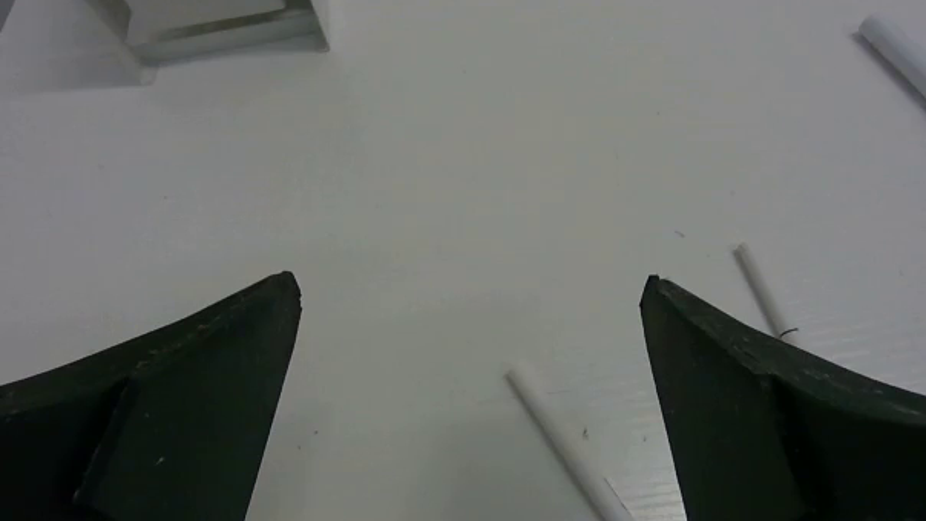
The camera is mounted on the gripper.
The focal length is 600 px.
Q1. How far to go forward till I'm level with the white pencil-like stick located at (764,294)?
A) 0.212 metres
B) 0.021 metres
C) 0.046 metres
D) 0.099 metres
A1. C)

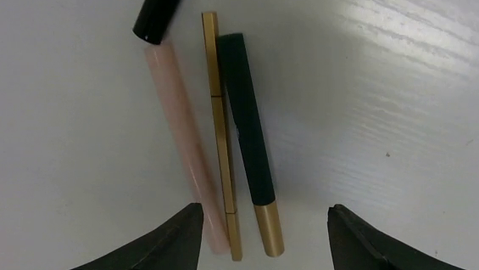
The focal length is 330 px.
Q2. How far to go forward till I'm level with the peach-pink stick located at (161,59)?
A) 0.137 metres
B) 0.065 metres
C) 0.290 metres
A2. B)

